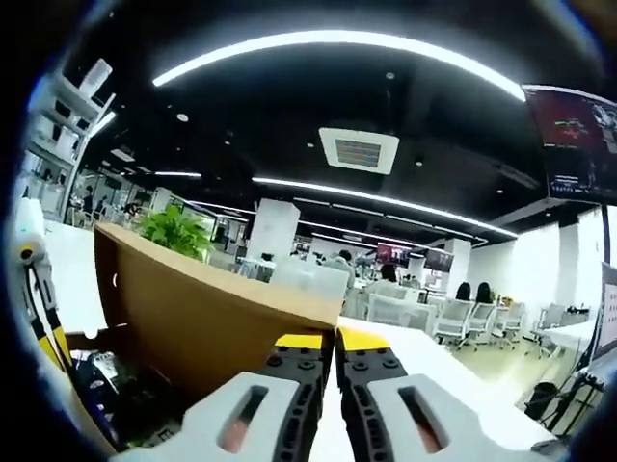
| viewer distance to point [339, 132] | 2.16 m |
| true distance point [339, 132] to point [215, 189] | 3.76 m |
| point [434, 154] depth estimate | 2.39 m |
